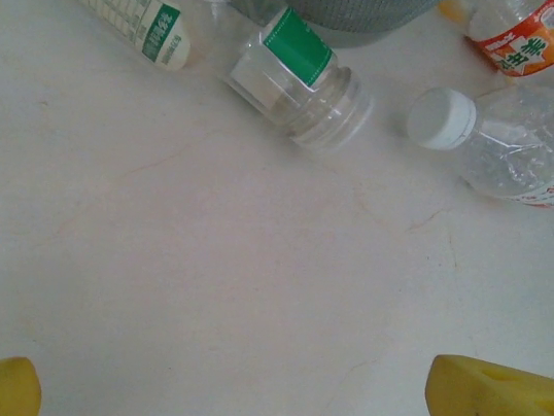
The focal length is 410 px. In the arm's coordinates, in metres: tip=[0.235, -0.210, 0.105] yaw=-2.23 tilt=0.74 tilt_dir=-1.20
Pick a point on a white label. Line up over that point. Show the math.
White label: pixel (147, 21)
Where the gripper would land: (142, 341)
Gap right in the picture: about -0.011 m
Gap up in the picture: about 0.120 m
Picture right, in the arm's axes = (cos(yaw), sin(yaw)) = (cos(-2.23), sin(-2.23)) = (-0.612, -0.790)
Picture up, in the arm's axes = (-sin(yaw), cos(yaw)) = (0.790, -0.612)
Move = gap right * picture right + gap up * picture up = -0.011 * (-0.612, -0.790) + 0.120 * (0.790, -0.612) = (0.102, -0.065) m
Target = tip + move = (0.235, -0.210) + (0.102, -0.065) = (0.337, -0.275) m
Length of the move = sqrt(0.102^2 + (-0.065)^2) = 0.121 m
Already lined up (within 0.02 m)? 0.121 >= 0.02, so no
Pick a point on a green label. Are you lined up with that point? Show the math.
Green label: pixel (291, 41)
Where the gripper would land: (142, 341)
Gap right in the picture: about 0.044 m
Gap up in the picture: about 0.118 m
Picture right, in the arm's axes = (cos(yaw), sin(yaw)) = (cos(-2.23), sin(-2.23)) = (-0.612, -0.790)
Picture up, in the arm's axes = (-sin(yaw), cos(yaw)) = (0.790, -0.612)
Move = gap right * picture right + gap up * picture up = 0.044 * (-0.612, -0.790) + 0.118 * (0.790, -0.612) = (0.066, -0.107) m
Target = tip + move = (0.235, -0.210) + (0.066, -0.107) = (0.301, -0.317) m
Length of the move = sqrt(0.066^2 + (-0.107)^2) = 0.126 m
Lined up (within 0.02 m)? 0.126 >= 0.02, so no
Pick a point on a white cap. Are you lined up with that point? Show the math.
White cap: pixel (443, 114)
Where the gripper would land: (142, 341)
Gap right in the picture: about 0.142 m
Gap up in the picture: about 0.110 m
Picture right, in the arm's axes = (cos(yaw), sin(yaw)) = (cos(-2.23), sin(-2.23)) = (-0.612, -0.790)
Picture up, in the arm's axes = (-sin(yaw), cos(yaw)) = (0.790, -0.612)
Move = gap right * picture right + gap up * picture up = 0.142 * (-0.612, -0.790) + 0.110 * (0.790, -0.612) = (0.000, -0.179) m
Target = tip + move = (0.235, -0.210) + (0.000, -0.179) = (0.235, -0.389) m
Length of the move = sqrt(0.000^2 + (-0.179)^2) = 0.179 m
Lined up (within 0.02 m)? 0.179 >= 0.02, so no
